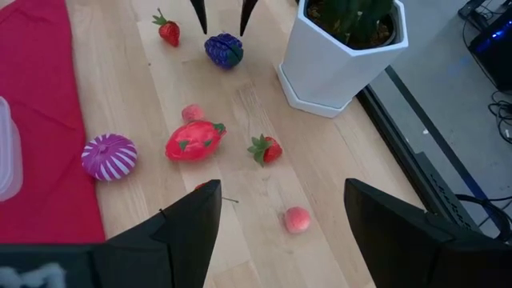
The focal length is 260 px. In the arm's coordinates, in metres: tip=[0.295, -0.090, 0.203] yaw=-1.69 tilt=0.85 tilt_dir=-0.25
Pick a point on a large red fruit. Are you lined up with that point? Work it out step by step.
Large red fruit: at (194, 140)
Spot straight below the gripper: (239, 247)
Offset right in the image: about -0.058 m
Offset up in the image: about 0.110 m
Image right, in the arm's axes = (cos(yaw), sin(yaw)) = (cos(-1.69), sin(-1.69)) = (-0.119, -0.993)
Image up, in the arm's axes = (-sin(yaw), cos(yaw)) = (0.993, -0.119)
Move = offset right * image right + offset up * image up = -0.058 * (-0.119, -0.993) + 0.110 * (0.993, -0.119) = (0.116, 0.045) m
New position = tip + move = (0.295, -0.090) + (0.116, 0.045) = (0.411, -0.045) m
Distance to move = sqrt(0.116^2 + 0.045^2) = 0.124 m
Lined up (within 0.02 m)? 0.124 >= 0.02, so no
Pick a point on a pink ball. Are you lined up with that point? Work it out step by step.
Pink ball: at (298, 219)
Spot straight below the gripper: (239, 247)
Offset right in the image: about 0.067 m
Offset up in the image: about 0.029 m
Image right, in the arm's axes = (cos(yaw), sin(yaw)) = (cos(-1.69), sin(-1.69)) = (-0.119, -0.993)
Image up, in the arm's axes = (-sin(yaw), cos(yaw)) = (0.993, -0.119)
Move = offset right * image right + offset up * image up = 0.067 * (-0.119, -0.993) + 0.029 * (0.993, -0.119) = (0.021, -0.070) m
New position = tip + move = (0.295, -0.090) + (0.021, -0.070) = (0.316, -0.160) m
Distance to move = sqrt(0.021^2 + (-0.070)^2) = 0.073 m
Lined up (within 0.02 m)? 0.073 >= 0.02, so no
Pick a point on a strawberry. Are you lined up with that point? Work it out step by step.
Strawberry: at (170, 29)
Spot straight below the gripper: (239, 247)
Offset right in the image: about -0.117 m
Offset up in the image: about 0.301 m
Image right, in the arm's axes = (cos(yaw), sin(yaw)) = (cos(-1.69), sin(-1.69)) = (-0.119, -0.993)
Image up, in the arm's axes = (-sin(yaw), cos(yaw)) = (0.993, -0.119)
Move = offset right * image right + offset up * image up = -0.117 * (-0.119, -0.993) + 0.301 * (0.993, -0.119) = (0.313, 0.080) m
New position = tip + move = (0.295, -0.090) + (0.313, 0.080) = (0.608, -0.010) m
Distance to move = sqrt(0.313^2 + 0.080^2) = 0.323 m
Lined up (within 0.02 m)? 0.323 >= 0.02, so no
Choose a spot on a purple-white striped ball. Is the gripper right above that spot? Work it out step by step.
Purple-white striped ball: at (109, 155)
Spot straight below the gripper: (239, 247)
Offset right in the image: about -0.147 m
Offset up in the image: about 0.085 m
Image right, in the arm's axes = (cos(yaw), sin(yaw)) = (cos(-1.69), sin(-1.69)) = (-0.119, -0.993)
Image up, in the arm's axes = (-sin(yaw), cos(yaw)) = (0.993, -0.119)
Move = offset right * image right + offset up * image up = -0.147 * (-0.119, -0.993) + 0.085 * (0.993, -0.119) = (0.102, 0.136) m
New position = tip + move = (0.295, -0.090) + (0.102, 0.136) = (0.397, 0.046) m
Distance to move = sqrt(0.102^2 + 0.136^2) = 0.170 m
Lined up (within 0.02 m)? 0.170 >= 0.02, so no
